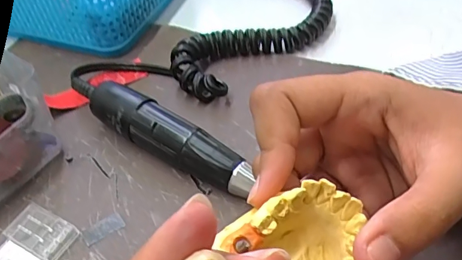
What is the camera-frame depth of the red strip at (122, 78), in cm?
30.7
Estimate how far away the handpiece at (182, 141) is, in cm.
26.0
